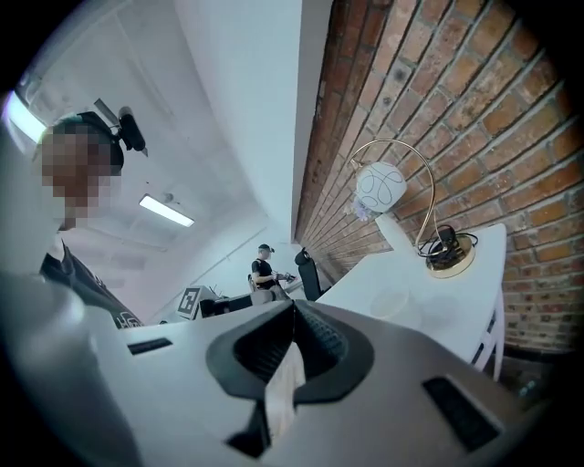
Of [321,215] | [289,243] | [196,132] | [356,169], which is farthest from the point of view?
[289,243]

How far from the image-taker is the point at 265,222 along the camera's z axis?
342.7cm

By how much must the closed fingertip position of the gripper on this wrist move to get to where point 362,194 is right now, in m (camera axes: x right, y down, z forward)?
(0.189, -0.153, 0.225)

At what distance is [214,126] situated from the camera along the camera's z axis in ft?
5.04

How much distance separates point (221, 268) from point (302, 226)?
242.0 cm

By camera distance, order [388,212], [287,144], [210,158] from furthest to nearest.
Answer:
[210,158], [287,144], [388,212]

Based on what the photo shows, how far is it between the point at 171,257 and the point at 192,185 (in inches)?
92.89

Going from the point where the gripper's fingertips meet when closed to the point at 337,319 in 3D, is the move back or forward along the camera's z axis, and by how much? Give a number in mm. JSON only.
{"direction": "back", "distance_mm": 33}

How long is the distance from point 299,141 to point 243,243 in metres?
3.06

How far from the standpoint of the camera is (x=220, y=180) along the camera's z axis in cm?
250.5

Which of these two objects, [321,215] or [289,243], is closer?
[321,215]

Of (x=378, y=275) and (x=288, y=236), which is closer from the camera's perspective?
(x=378, y=275)

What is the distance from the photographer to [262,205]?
2.98m

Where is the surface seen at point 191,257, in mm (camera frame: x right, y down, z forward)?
(-2669, 652, 3102)

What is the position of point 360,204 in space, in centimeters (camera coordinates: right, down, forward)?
(24.2, -10.1, 45.9)

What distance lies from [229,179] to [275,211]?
56.18 inches

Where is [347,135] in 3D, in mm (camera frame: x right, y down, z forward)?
(213, -385, 457)

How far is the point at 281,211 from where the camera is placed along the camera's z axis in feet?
5.67

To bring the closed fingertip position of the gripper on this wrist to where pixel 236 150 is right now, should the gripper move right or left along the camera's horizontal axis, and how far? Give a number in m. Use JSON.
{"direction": "left", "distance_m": 0.760}

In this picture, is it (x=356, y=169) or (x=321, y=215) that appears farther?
(x=321, y=215)

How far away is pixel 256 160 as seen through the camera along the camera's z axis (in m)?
1.18

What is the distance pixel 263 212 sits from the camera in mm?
3486

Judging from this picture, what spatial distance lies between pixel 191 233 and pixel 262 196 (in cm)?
253.1

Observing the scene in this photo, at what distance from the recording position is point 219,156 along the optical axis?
204.2cm

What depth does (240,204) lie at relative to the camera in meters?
3.50

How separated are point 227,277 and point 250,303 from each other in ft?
11.04

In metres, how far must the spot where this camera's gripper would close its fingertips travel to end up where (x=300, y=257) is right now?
1.60
